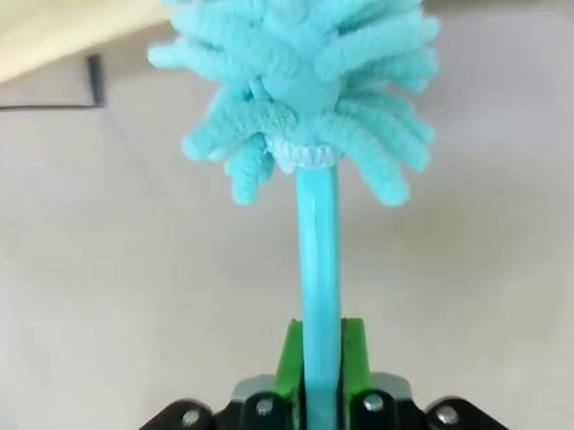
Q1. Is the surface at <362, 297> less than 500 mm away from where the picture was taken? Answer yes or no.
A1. Yes.

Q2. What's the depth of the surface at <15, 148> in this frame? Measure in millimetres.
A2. 433 mm.

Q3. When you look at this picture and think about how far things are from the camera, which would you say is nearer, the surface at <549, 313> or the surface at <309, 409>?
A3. The surface at <309, 409>.

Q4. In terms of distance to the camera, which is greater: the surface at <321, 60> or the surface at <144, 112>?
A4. The surface at <144, 112>.

